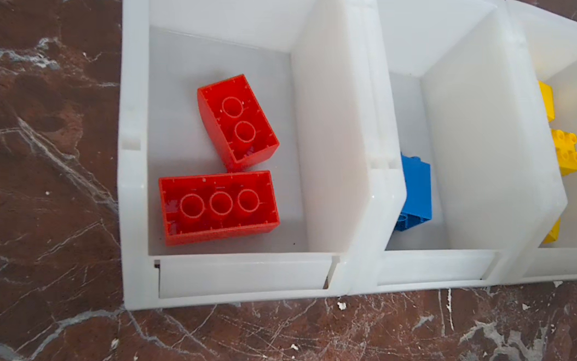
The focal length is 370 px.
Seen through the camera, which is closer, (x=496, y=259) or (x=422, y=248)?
(x=496, y=259)

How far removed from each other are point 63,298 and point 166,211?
0.217ft

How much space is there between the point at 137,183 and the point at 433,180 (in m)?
0.236

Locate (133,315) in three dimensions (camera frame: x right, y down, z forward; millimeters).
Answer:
(-84, 69, 191)

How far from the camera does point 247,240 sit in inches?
8.89

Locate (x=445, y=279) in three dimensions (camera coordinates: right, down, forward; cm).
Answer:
(10.1, 6.0, 23.2)

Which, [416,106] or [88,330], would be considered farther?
[416,106]

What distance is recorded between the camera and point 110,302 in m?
0.189

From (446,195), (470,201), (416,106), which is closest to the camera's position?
(470,201)

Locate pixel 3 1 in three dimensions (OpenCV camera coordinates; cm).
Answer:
(-16.4, -9.5, 22.6)

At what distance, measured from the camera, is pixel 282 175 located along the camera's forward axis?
0.824 feet

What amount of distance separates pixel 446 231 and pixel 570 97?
0.164 meters

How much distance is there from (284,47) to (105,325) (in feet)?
0.683

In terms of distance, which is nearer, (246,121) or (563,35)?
(246,121)

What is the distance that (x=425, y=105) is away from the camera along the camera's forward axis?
1.057 feet

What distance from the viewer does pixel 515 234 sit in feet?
0.771

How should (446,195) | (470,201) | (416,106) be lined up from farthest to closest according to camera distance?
(416,106)
(446,195)
(470,201)

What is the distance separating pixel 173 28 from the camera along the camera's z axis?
255mm

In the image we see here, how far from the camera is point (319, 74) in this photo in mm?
238

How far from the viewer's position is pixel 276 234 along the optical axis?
0.769ft

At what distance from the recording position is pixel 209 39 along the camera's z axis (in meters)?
0.265

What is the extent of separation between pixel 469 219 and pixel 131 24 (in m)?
0.242

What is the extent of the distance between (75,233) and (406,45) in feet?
0.833
